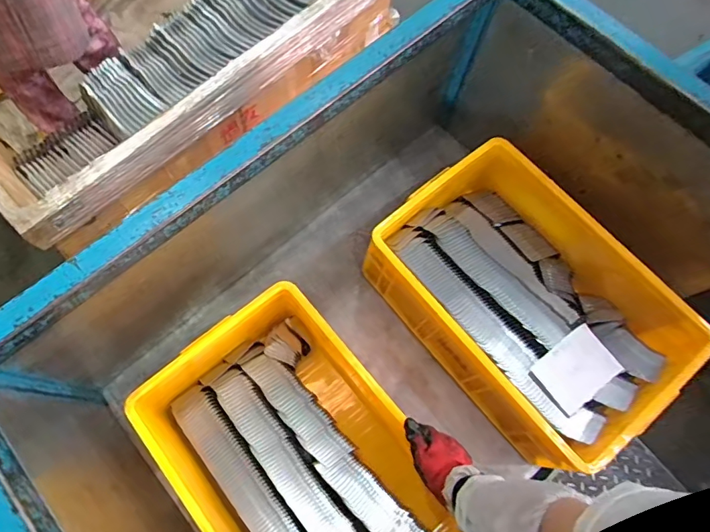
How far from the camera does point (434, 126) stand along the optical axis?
1070 millimetres

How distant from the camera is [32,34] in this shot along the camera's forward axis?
1271 millimetres

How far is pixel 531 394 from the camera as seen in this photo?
796 millimetres

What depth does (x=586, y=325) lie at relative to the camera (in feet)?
2.727

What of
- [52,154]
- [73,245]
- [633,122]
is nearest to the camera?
[633,122]

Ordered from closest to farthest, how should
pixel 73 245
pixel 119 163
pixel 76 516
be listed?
pixel 76 516, pixel 119 163, pixel 73 245

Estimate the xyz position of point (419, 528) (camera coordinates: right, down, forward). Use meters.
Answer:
(0.103, 0.429, 0.778)

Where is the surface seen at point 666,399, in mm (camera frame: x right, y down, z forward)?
(489, 211, 784)

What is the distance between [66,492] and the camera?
0.547 m

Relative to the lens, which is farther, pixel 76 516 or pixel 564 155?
pixel 564 155

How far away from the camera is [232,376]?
827 millimetres

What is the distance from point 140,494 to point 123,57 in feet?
4.459

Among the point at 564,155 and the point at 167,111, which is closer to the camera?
the point at 564,155

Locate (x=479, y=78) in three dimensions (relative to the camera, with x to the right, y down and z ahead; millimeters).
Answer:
(235, -361, 924)

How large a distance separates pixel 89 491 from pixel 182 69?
4.345ft

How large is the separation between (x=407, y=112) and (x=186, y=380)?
28.92 inches

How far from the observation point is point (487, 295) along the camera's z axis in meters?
0.847

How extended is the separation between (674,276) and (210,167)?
84.2 cm

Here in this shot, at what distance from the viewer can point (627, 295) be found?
89.3 cm

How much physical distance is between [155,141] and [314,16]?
0.573 meters

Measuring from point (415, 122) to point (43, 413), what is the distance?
903 millimetres

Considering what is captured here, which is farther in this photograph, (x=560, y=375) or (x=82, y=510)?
(x=560, y=375)

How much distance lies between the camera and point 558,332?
0.833 meters
